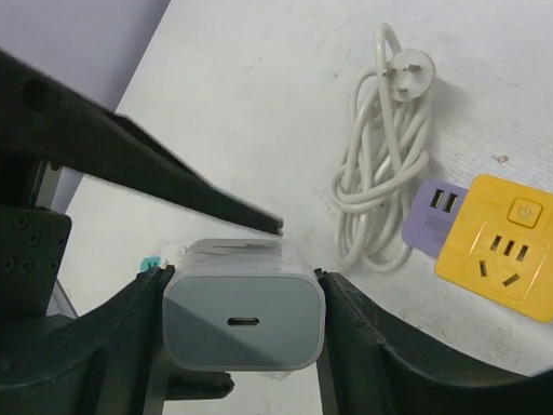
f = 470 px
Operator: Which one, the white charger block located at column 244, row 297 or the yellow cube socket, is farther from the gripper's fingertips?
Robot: yellow cube socket
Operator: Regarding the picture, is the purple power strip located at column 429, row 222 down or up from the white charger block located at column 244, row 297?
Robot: up
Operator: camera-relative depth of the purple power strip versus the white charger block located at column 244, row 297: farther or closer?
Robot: farther
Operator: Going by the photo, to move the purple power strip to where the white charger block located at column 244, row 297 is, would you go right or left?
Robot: left
